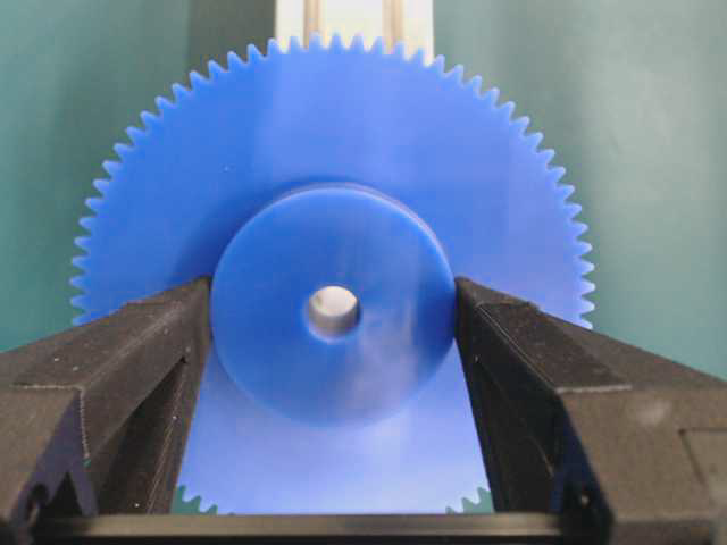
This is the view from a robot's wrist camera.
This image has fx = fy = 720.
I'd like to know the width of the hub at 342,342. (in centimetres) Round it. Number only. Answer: 5
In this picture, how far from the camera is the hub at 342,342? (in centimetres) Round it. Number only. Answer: 16
